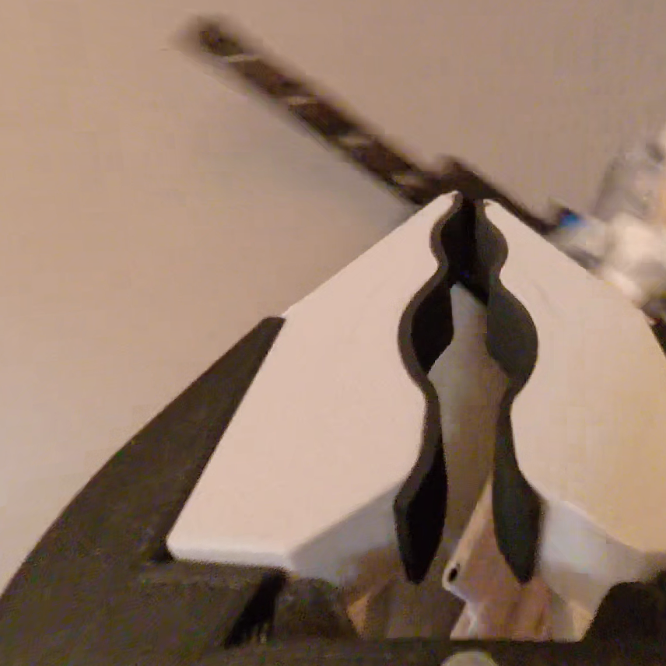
Q: Does the spot at pixel (x=200, y=510) lie farther from the camera than the spot at pixel (x=113, y=361)?
A: No.
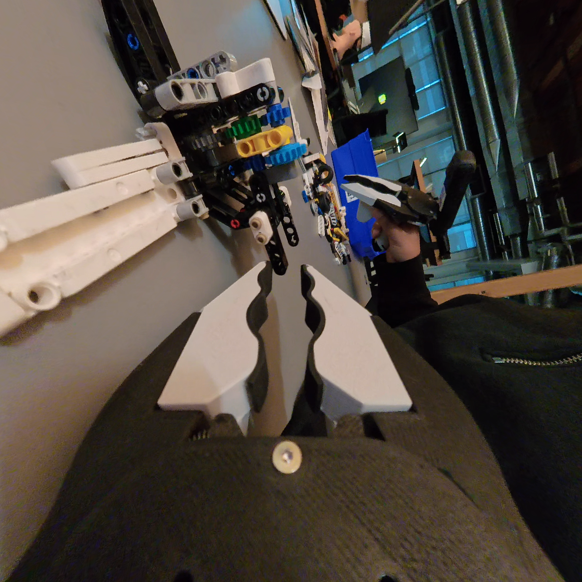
Q: Does the spot at pixel (x=474, y=91) lie farther from the camera than the spot at pixel (x=33, y=106)?
A: Yes.
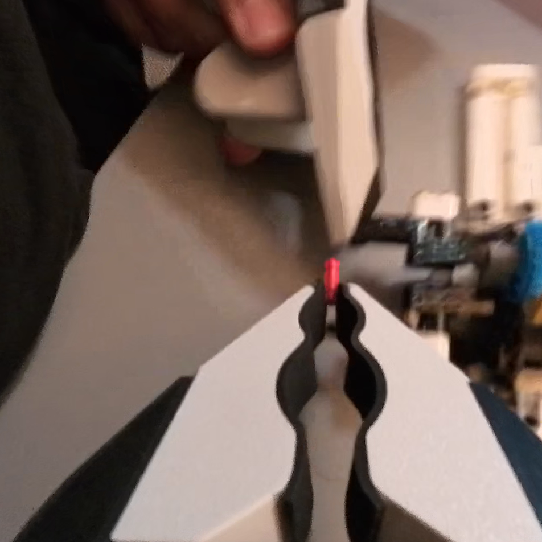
Q: Does the spot at pixel (x=249, y=510) lie farther from the camera than the spot at pixel (x=254, y=64)?
A: No.
